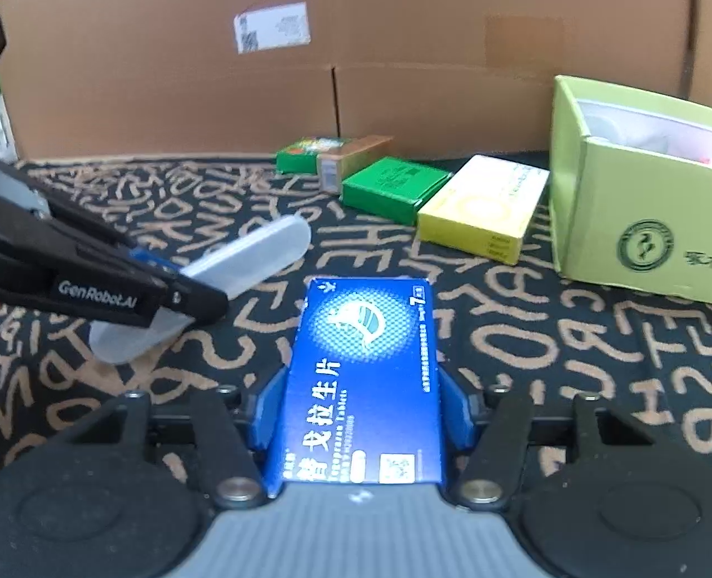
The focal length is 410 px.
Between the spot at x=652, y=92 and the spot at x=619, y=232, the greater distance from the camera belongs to the spot at x=652, y=92.
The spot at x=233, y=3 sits 29.9 cm from the camera.
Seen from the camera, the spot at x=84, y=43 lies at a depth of 34.0 cm.
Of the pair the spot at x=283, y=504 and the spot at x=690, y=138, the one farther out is the spot at x=690, y=138.
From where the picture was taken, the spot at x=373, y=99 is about 33.8 cm away.
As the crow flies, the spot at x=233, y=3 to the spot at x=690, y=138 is 42.4 cm.
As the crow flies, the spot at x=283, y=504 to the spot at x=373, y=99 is 34.8 cm.
